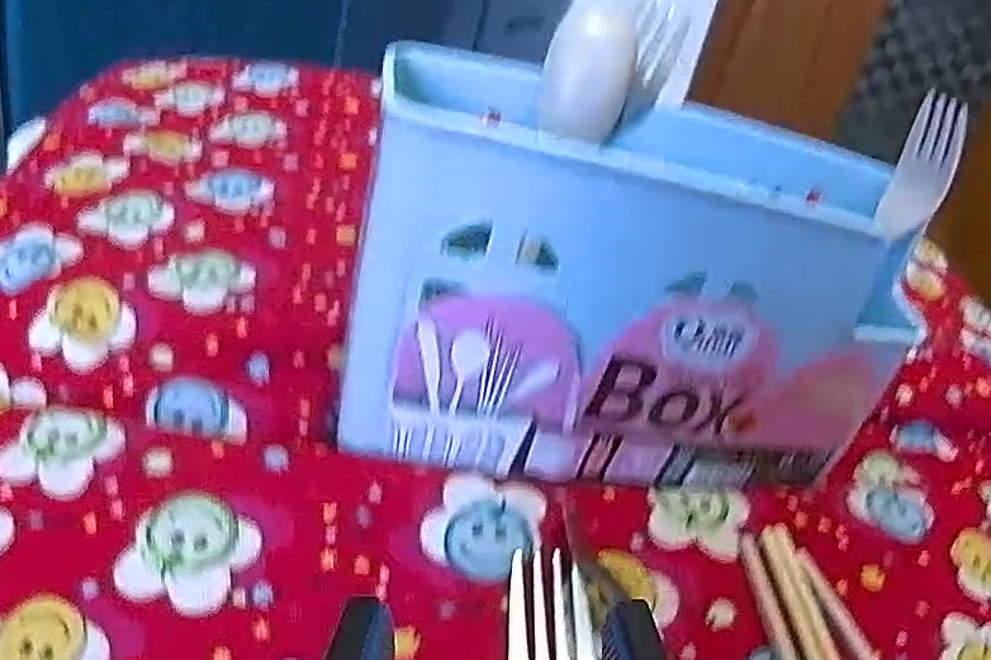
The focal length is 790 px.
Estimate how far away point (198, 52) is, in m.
0.683
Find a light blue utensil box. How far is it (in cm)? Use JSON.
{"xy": [681, 302], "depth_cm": 21.2}
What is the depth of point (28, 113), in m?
0.536
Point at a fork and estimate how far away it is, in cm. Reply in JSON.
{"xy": [934, 147], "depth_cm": 24.0}
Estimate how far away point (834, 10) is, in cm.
121.9
